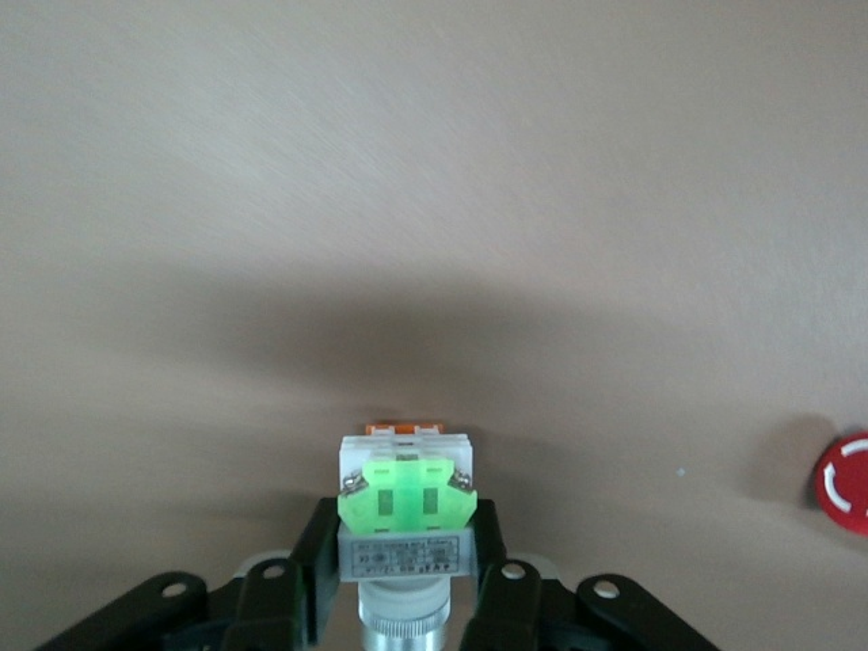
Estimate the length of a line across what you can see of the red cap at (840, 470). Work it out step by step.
Real size: about 3.1 cm
Edge pixels: (840, 438), (840, 525)
Apparent size = 525 - 438 = 87 px
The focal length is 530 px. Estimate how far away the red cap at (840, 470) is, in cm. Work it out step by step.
Distance = focal length * real size / apparent size = 530 * 3.1 / 87 = 18.9 cm
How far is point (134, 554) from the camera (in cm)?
17.4
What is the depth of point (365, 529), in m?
0.14
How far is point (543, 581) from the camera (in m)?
0.12
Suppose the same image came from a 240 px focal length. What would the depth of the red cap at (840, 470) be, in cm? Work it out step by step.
Distance = focal length * real size / apparent size = 240 * 3.1 / 87 = 8.6 cm
